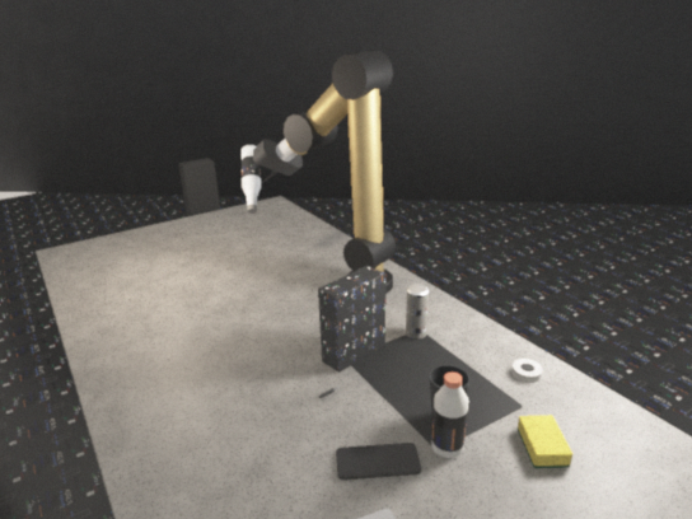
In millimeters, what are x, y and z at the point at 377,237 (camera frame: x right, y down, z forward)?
(86, -62, 1491)

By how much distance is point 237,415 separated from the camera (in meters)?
1.109

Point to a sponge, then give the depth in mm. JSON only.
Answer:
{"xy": [545, 442], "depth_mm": 981}

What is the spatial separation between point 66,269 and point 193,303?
541 mm

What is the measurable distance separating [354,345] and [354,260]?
0.343m

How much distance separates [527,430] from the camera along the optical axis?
1.008m

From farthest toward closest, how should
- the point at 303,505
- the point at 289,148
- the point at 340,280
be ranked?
1. the point at 289,148
2. the point at 340,280
3. the point at 303,505

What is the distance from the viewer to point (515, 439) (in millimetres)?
1034

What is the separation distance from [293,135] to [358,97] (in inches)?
10.67

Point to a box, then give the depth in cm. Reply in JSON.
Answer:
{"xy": [352, 317], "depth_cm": 120.0}

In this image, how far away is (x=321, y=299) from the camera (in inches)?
46.60

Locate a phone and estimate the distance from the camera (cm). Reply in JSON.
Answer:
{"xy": [378, 461], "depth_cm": 98.1}

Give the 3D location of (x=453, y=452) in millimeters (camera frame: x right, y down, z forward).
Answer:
(199, 357, 988)

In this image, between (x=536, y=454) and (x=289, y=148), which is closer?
(x=536, y=454)

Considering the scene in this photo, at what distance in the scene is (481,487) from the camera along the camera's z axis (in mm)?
933

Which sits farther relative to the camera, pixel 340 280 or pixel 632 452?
pixel 340 280

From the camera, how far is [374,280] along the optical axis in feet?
3.984

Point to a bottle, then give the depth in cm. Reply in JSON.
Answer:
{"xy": [449, 417], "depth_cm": 95.2}

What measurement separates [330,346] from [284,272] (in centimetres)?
52.1

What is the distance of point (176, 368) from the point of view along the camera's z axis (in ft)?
4.125

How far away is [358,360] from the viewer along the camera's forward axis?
126.4 cm
